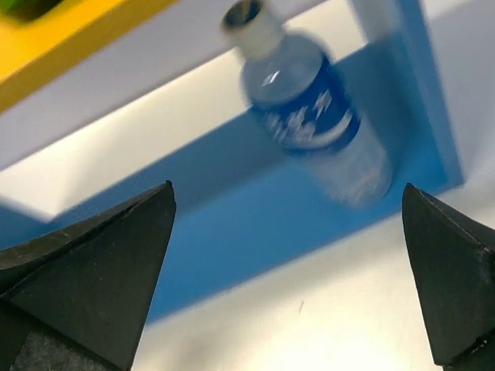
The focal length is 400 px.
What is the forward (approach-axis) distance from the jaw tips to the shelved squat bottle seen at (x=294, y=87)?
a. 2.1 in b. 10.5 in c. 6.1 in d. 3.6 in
d
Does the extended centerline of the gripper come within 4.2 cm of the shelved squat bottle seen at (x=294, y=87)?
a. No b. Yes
b
